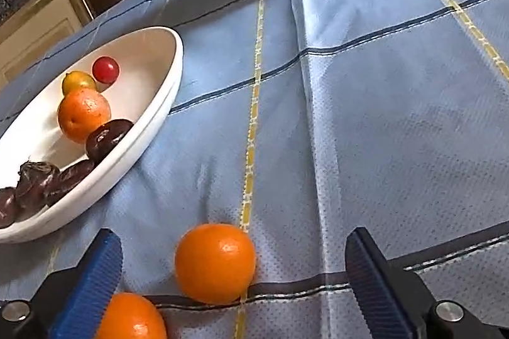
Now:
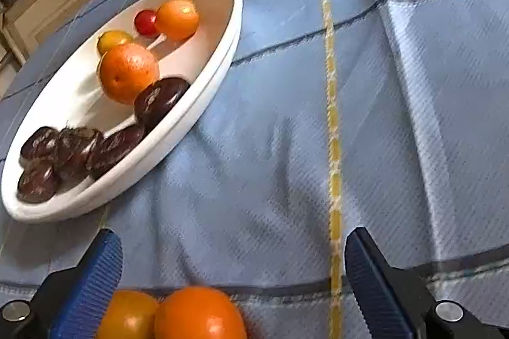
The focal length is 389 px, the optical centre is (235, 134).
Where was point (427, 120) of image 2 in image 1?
[327, 157]
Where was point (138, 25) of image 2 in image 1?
[95, 71]
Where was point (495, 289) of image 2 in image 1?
hidden
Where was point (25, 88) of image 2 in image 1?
out of view
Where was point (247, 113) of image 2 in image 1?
[182, 152]
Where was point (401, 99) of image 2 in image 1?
[308, 139]
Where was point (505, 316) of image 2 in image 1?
hidden
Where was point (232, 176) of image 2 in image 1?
[164, 206]
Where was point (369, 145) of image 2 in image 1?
[277, 179]
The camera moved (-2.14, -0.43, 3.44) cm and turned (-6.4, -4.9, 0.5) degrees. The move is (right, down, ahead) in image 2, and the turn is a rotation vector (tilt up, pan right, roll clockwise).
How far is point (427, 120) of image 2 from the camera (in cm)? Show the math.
In image 1: (327, 157)
Lens distortion: too large to triangulate
Depth ≈ 15.9 cm
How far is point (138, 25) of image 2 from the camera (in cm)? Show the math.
In image 1: (95, 71)
Lens distortion: too large to triangulate
Depth ≈ 35.4 cm
